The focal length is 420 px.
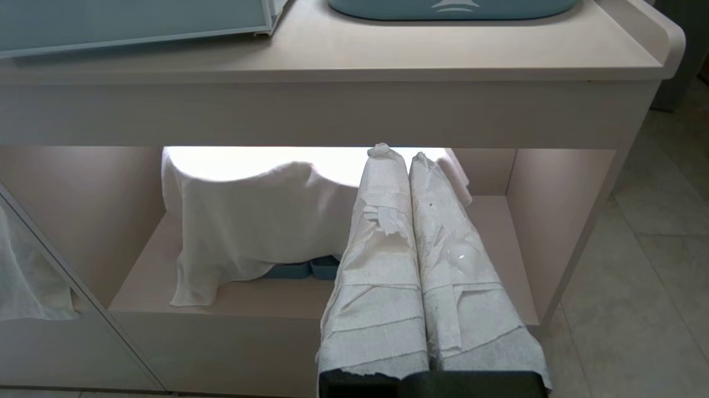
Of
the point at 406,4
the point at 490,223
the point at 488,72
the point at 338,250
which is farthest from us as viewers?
the point at 490,223

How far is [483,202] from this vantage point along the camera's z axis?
991 millimetres

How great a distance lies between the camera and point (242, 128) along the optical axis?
1.666 ft

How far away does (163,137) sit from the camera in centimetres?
52.7

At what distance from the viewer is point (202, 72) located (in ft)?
1.483

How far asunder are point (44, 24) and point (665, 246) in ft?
5.373

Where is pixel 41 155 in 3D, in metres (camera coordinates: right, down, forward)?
(-0.484, -0.068, 0.667)

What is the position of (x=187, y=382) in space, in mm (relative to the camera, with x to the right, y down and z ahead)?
(-402, 444, 1028)

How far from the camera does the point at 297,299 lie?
0.816m

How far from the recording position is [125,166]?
864 mm

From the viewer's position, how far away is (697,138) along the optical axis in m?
1.663

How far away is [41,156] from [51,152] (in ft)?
0.057

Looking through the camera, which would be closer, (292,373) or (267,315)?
(267,315)

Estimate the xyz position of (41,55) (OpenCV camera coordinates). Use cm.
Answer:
(-36.2, -16.7, 49.8)

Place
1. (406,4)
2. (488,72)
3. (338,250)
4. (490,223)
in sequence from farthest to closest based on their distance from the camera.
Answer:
(490,223) → (338,250) → (406,4) → (488,72)

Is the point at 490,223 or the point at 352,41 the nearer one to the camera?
the point at 352,41

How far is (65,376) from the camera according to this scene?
1.053 metres

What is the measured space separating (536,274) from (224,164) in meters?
0.598

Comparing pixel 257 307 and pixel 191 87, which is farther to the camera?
pixel 257 307

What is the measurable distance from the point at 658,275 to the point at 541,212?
816 mm

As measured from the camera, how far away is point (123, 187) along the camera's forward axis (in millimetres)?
860

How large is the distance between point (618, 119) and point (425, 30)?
0.243m

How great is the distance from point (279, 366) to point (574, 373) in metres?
0.755
